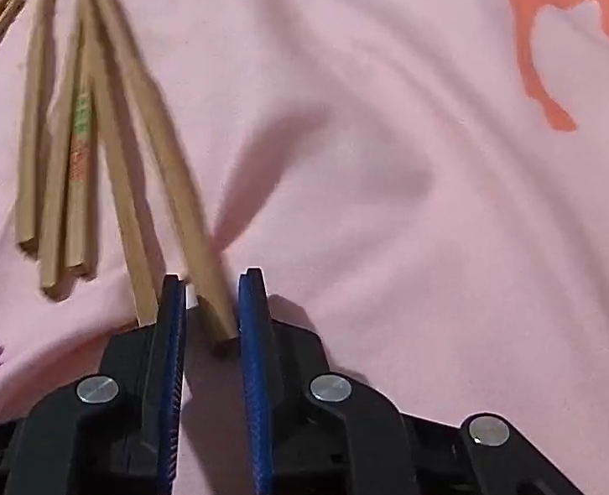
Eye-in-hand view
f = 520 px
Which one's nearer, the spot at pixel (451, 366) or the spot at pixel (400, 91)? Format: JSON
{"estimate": "spot at pixel (451, 366)"}
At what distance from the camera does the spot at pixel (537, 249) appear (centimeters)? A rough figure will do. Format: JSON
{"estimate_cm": 12}
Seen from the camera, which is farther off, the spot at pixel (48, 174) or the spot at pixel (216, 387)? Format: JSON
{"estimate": "spot at pixel (48, 174)"}
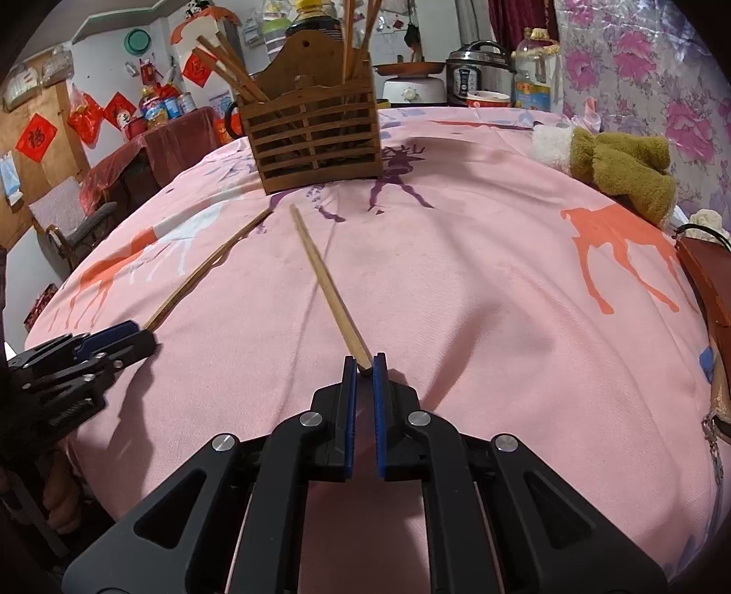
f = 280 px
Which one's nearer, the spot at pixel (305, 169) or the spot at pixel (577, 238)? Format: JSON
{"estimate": "spot at pixel (577, 238)"}
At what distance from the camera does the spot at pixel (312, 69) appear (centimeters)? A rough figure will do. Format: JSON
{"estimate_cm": 25}
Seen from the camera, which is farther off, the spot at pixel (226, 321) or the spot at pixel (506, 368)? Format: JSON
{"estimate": "spot at pixel (226, 321)"}
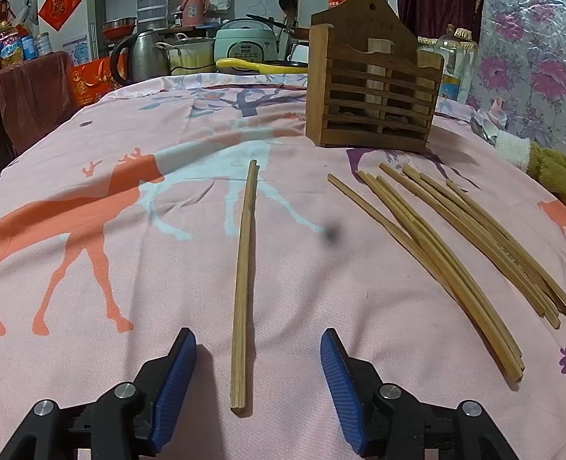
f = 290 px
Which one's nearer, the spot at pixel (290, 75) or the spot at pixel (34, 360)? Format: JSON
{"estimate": "spot at pixel (34, 360)"}
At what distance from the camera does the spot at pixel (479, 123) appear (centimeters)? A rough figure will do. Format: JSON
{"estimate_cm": 53}
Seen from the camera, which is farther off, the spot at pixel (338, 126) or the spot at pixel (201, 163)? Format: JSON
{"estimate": "spot at pixel (338, 126)"}
